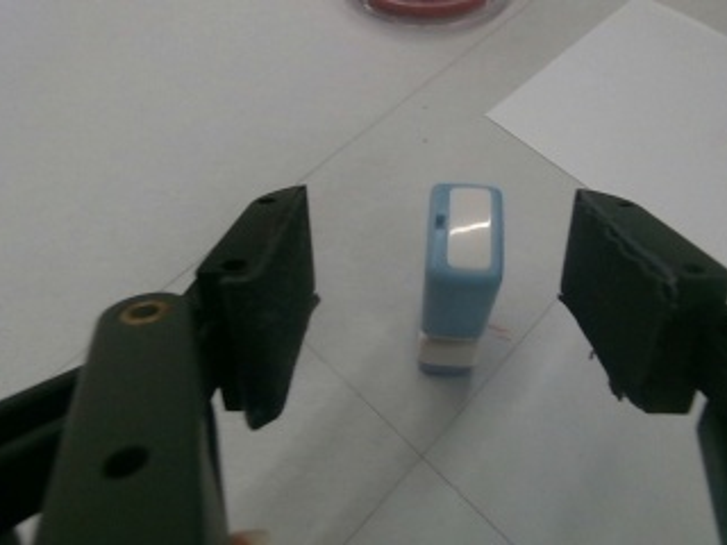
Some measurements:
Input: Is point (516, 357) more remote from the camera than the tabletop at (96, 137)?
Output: no
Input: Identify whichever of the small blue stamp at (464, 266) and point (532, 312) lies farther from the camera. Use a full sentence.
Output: Measured from the camera, the farther of the small blue stamp at (464, 266) and point (532, 312) is point (532, 312).
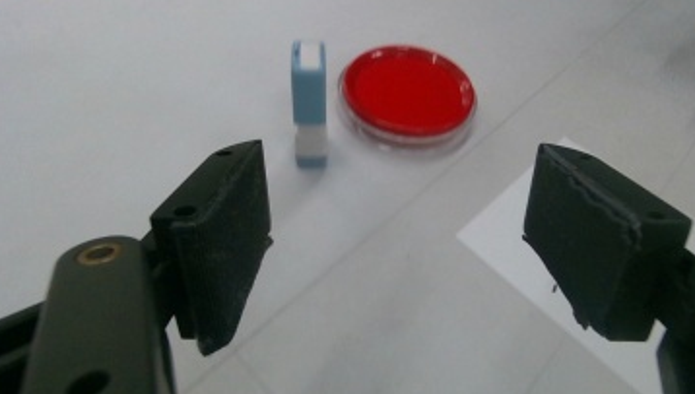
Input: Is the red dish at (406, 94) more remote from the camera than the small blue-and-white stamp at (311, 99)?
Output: yes
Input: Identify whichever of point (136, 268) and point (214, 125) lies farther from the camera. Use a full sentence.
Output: Measured from the camera, the farther of point (136, 268) and point (214, 125) is point (214, 125).
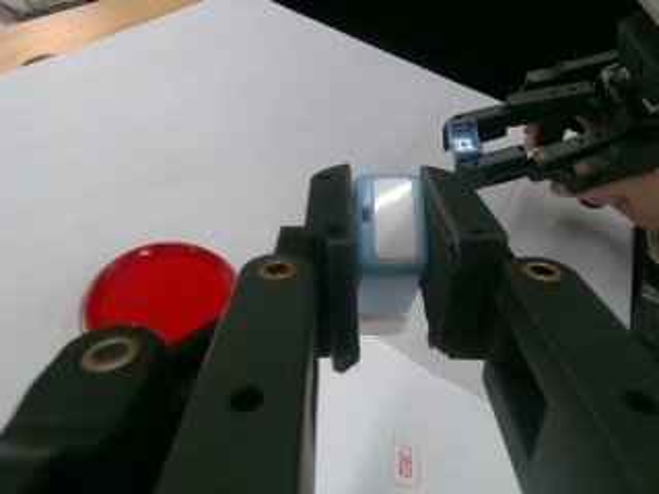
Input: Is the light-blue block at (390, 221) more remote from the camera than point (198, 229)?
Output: no
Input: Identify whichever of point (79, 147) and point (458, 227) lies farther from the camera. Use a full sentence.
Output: Measured from the camera, the farther of point (79, 147) and point (458, 227) is point (79, 147).
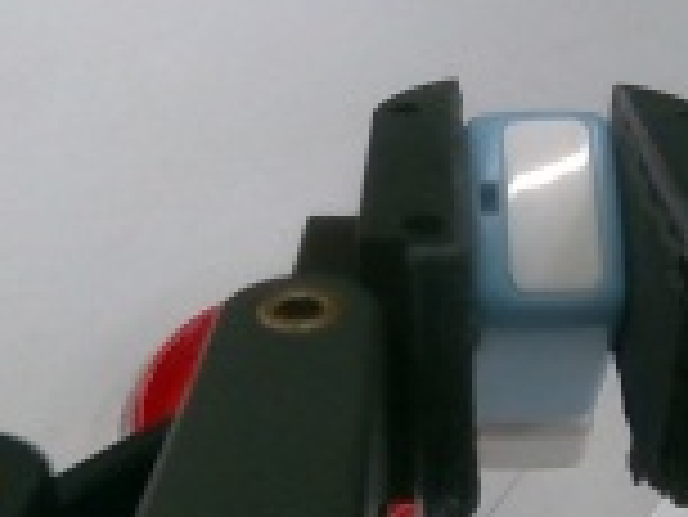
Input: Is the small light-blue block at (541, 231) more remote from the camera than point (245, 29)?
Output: no
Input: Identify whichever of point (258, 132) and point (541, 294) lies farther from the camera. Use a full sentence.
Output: Measured from the camera, the farther of point (258, 132) and point (541, 294) is point (258, 132).
